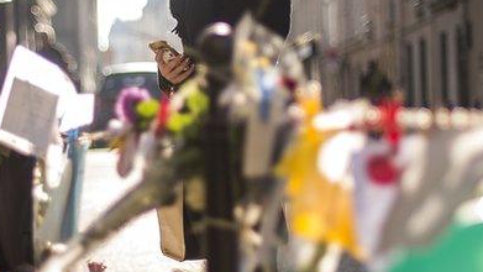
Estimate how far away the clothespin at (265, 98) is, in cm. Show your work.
Opposite edges: (266, 71), (266, 121)
Actual size ≈ 8.4 cm
Apparent size = 121 - 71 = 50 px
Focal length ≈ 1120 px
Distance = focal length · actual size / apparent size = 1120 · 8.4 / 50 = 188.2 cm
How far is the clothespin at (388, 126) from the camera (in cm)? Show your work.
Opposite edges: (389, 97), (394, 150)
Actual size ≈ 8.1 cm
Apparent size = √((394 - 389)² + (150 - 97)²) = 53 px
Distance = focal length · actual size / apparent size = 1120 · 8.1 / 53 = 171.2 cm
